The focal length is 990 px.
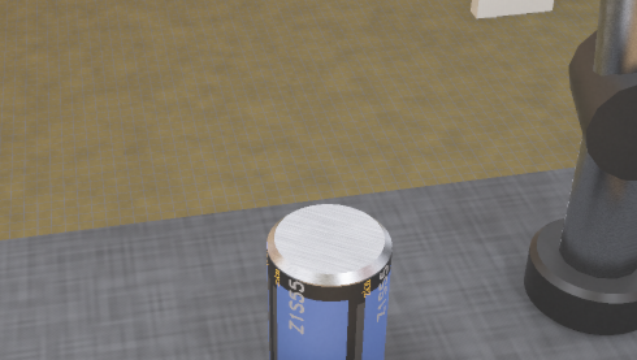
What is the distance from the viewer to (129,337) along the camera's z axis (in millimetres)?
630

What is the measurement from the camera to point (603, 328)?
0.633 m

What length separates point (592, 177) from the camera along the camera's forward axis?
0.600m

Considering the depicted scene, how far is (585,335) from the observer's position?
2.103 feet

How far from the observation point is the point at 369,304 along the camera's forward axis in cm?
51.7

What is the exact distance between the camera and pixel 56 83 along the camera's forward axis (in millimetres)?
2253

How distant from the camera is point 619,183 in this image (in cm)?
59.1

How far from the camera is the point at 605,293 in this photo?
622mm
